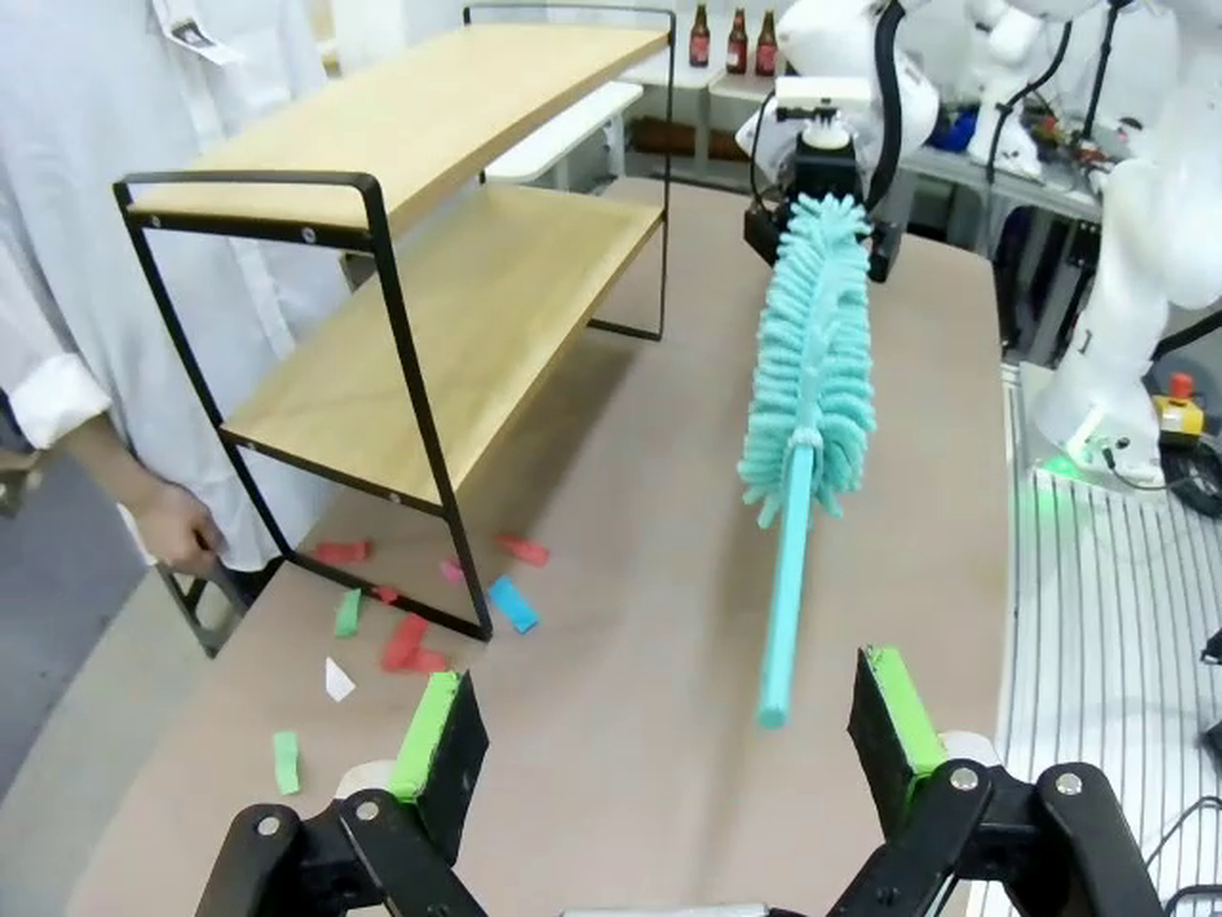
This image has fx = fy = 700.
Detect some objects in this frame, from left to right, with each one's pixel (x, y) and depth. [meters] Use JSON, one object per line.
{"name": "green paper scrap", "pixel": [285, 744], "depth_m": 0.445}
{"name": "white paper scrap", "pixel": [338, 684], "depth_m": 0.481}
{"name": "green paper scrap", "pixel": [348, 612], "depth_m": 0.524}
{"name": "red paper scrap", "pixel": [350, 551], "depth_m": 0.570}
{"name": "red paper scrap", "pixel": [400, 652], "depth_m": 0.502}
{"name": "red paper scrap", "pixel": [426, 661], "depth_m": 0.500}
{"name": "wooden two-tier shelf", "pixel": [472, 300], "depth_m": 0.537}
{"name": "blue paper scrap", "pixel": [508, 598], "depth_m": 0.538}
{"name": "red paper scrap", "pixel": [526, 551], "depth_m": 0.569}
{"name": "brown glass bottle", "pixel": [699, 37], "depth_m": 1.806}
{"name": "brown glass bottle", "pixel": [737, 42], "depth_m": 1.766}
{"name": "brown glass bottle", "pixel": [766, 48], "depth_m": 1.794}

